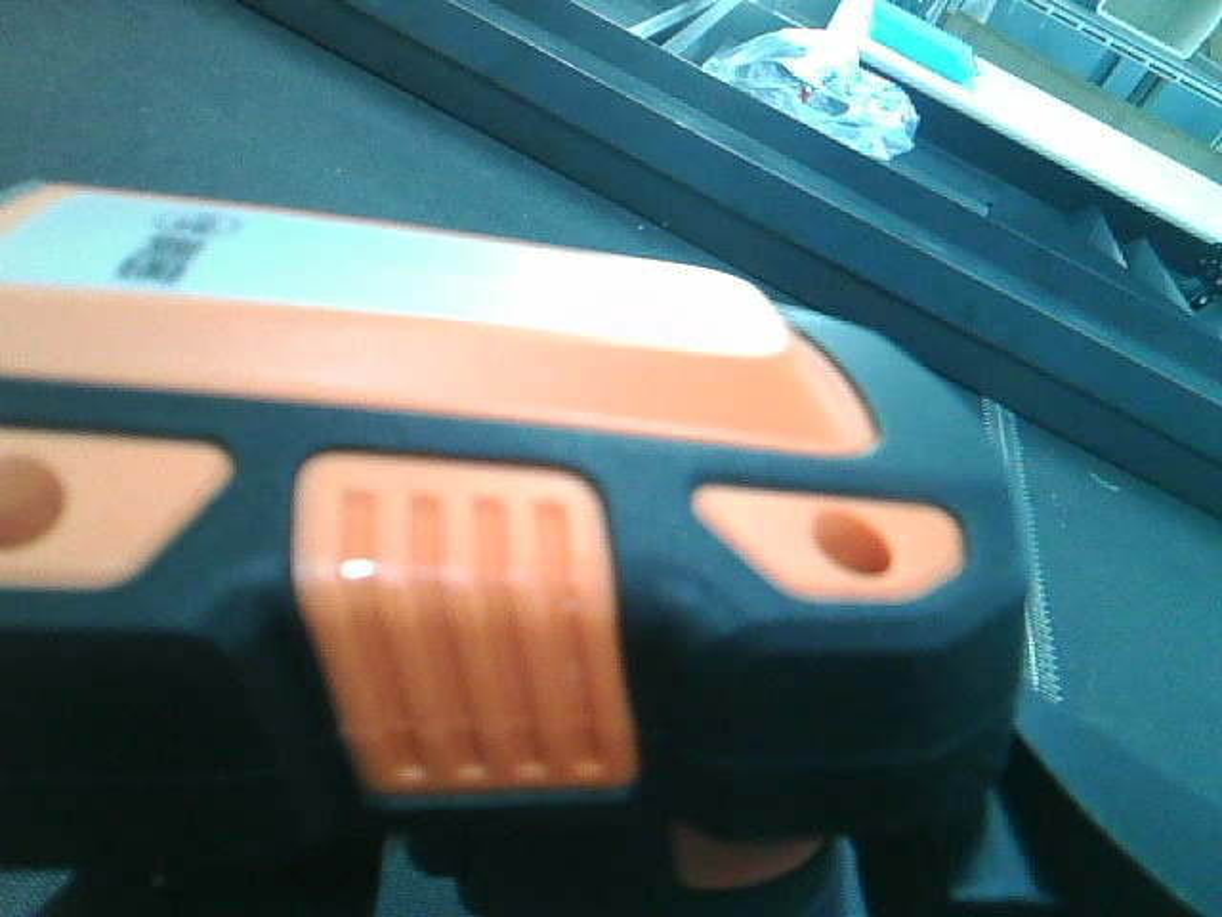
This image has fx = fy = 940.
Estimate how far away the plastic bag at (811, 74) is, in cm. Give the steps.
Real size ≈ 26.9 cm
Opposite edges: (749, 42), (915, 129)
Apparent size = √((915 - 749)² + (129 - 42)²) = 187 px
Distance from the camera = focal length × real size / apparent size = 940 × 26.9 / 187 = 135.2 cm
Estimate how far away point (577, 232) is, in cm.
66.3
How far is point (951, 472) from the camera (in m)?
0.065
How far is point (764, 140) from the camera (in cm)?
91.5
